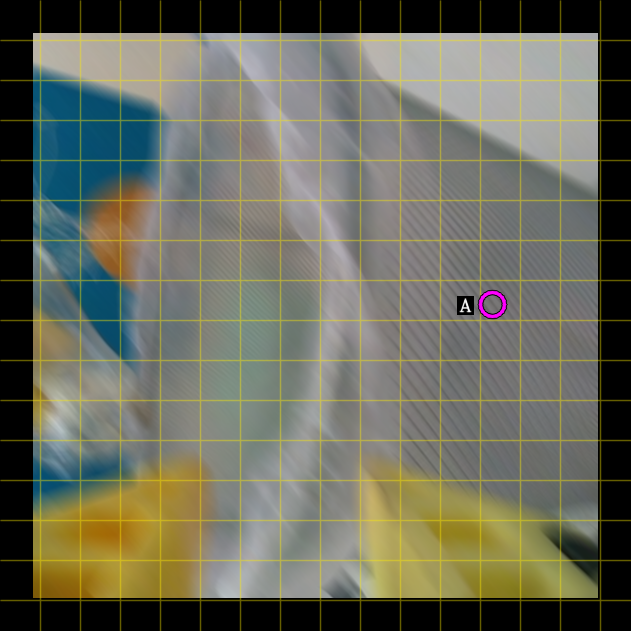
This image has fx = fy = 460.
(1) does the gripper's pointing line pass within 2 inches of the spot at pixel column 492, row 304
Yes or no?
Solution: no
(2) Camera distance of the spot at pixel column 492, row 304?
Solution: 7.3 inches
